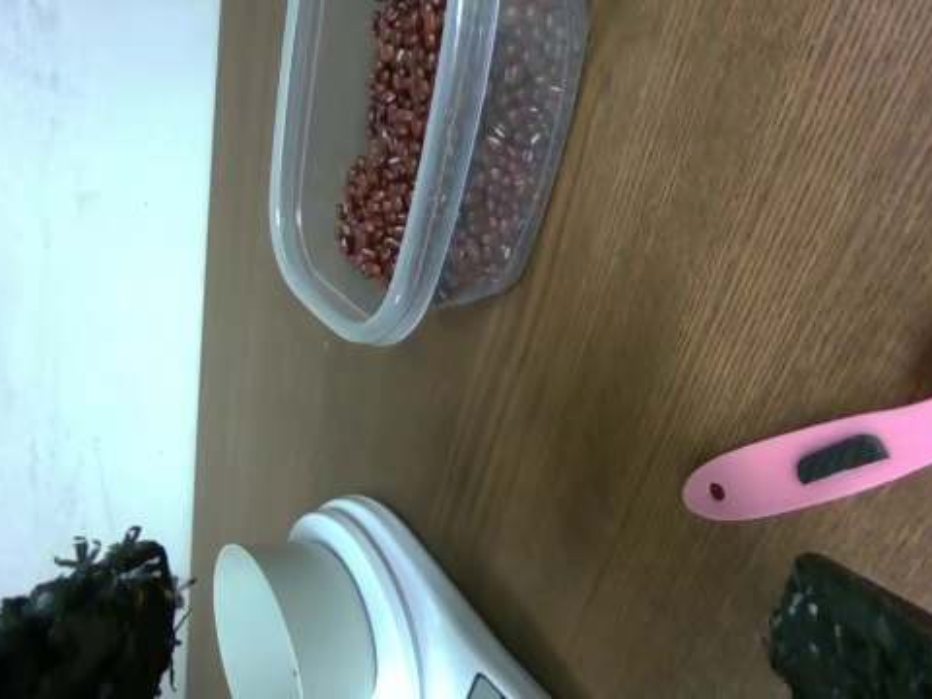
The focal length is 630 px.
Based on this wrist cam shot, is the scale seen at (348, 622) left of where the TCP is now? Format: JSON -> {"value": true}
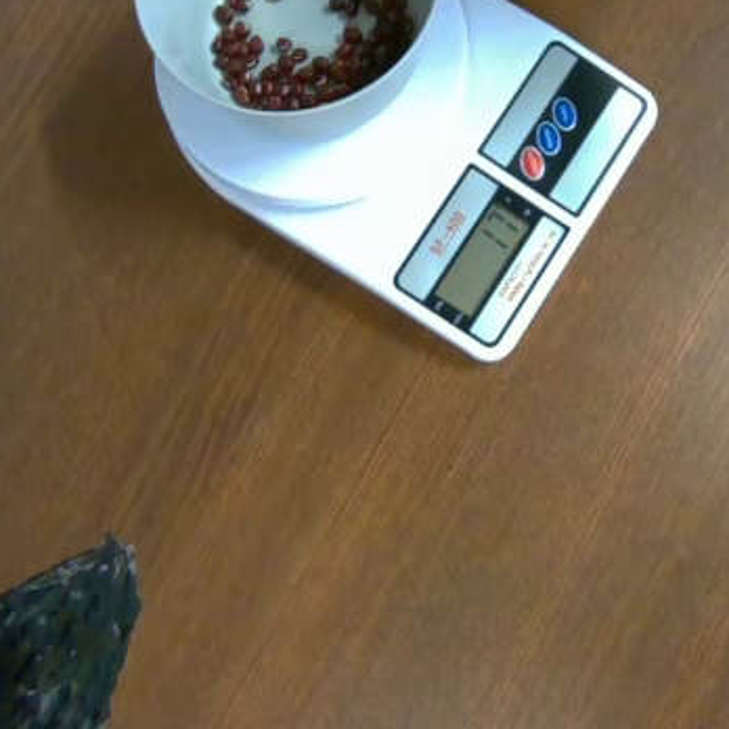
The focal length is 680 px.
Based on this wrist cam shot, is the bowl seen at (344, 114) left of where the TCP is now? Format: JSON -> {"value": true}
